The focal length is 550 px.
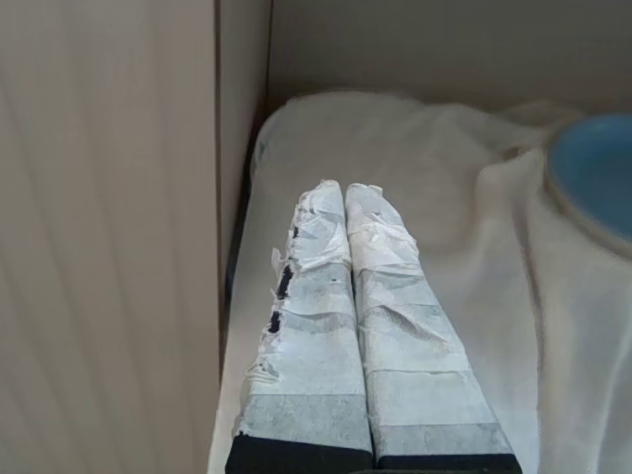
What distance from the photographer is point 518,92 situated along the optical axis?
66.8 cm

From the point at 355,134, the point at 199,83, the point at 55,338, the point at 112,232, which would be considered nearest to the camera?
the point at 199,83

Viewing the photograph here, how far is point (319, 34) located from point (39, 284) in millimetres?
418

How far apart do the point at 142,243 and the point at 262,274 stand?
0.367 feet

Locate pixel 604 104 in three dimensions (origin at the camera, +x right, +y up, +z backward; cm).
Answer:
(35.3, 16.2, -67.0)

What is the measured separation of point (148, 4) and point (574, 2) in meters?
0.517

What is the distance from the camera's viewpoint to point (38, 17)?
25.3 cm

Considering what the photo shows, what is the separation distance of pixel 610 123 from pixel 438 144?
172mm

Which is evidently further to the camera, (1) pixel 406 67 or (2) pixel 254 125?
(1) pixel 406 67

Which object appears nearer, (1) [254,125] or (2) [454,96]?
(1) [254,125]

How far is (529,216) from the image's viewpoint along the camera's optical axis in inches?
19.22

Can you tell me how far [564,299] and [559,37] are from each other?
333 mm

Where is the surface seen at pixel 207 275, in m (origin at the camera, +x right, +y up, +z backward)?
(-0.076, -0.027, -0.378)

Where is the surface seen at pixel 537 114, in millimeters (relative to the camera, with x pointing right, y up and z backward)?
(265, 146, -656)

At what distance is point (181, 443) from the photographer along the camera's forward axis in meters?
0.565

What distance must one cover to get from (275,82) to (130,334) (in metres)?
0.381

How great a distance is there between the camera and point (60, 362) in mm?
470

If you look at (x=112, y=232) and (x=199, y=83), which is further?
(x=112, y=232)

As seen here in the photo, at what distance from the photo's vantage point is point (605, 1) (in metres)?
0.589

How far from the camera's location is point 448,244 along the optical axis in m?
0.462

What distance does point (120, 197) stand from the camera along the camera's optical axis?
332 millimetres

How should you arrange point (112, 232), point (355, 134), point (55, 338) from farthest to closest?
point (355, 134) → point (55, 338) → point (112, 232)

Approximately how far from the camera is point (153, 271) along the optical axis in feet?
1.241
